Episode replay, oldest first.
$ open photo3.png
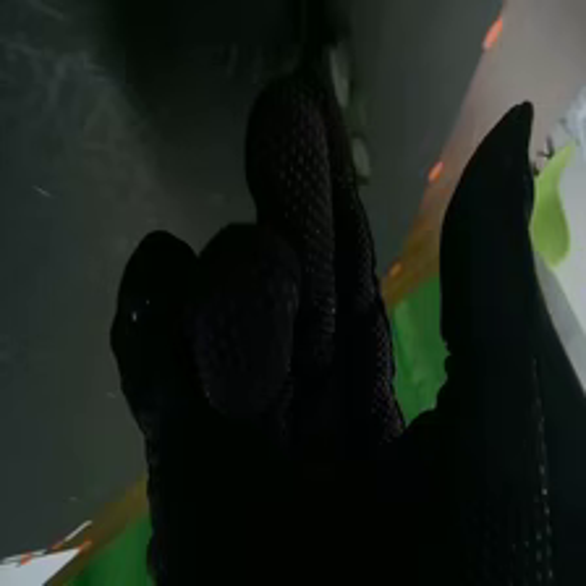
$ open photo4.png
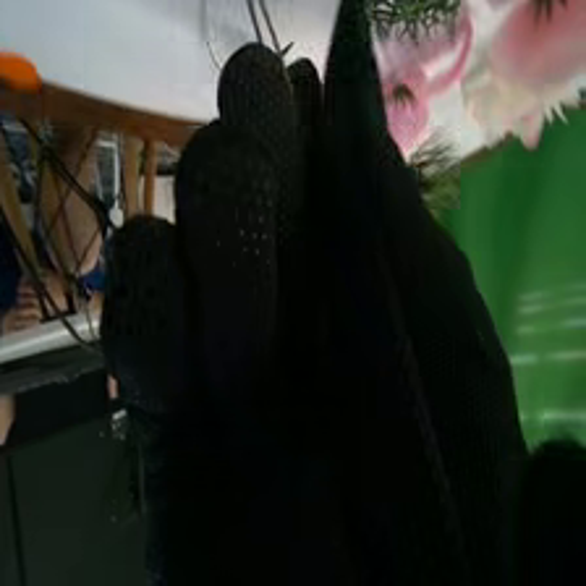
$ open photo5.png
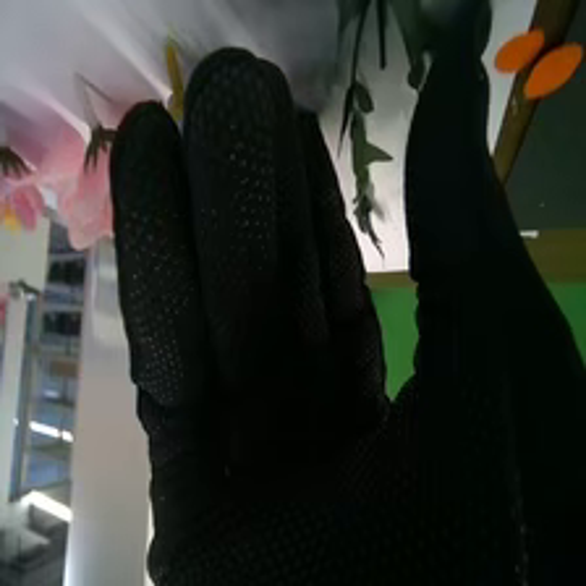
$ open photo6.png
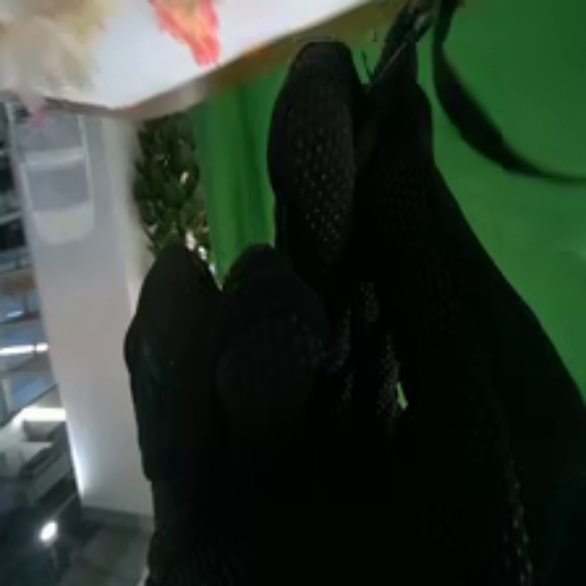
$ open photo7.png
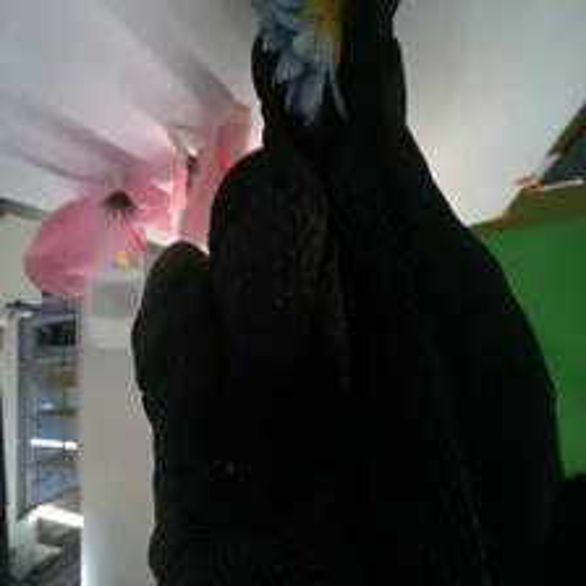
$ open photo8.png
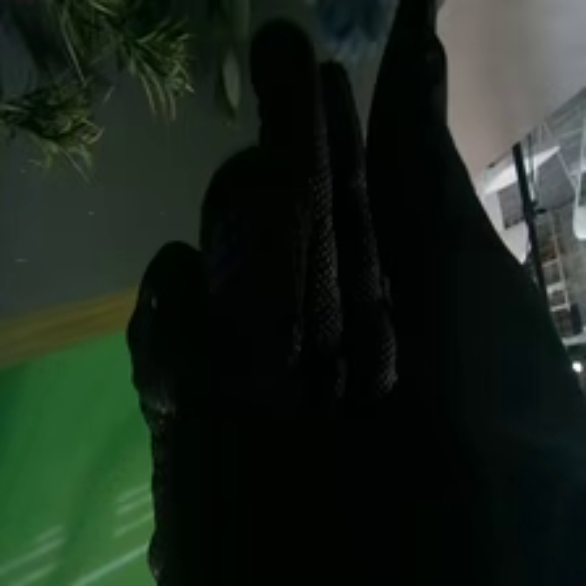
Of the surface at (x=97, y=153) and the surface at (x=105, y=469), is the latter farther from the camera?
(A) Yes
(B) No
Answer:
A
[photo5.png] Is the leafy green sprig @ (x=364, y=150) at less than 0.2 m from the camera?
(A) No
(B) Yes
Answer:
B
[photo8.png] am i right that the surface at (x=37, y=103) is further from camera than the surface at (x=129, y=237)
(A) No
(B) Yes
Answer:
A
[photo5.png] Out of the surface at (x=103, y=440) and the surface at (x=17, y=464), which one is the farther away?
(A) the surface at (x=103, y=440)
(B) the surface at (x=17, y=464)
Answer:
B
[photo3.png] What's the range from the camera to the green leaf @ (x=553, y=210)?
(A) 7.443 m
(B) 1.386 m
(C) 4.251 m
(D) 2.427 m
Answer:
D
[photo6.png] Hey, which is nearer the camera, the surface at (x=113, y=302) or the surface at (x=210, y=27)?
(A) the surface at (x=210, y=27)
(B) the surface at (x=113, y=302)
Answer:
A
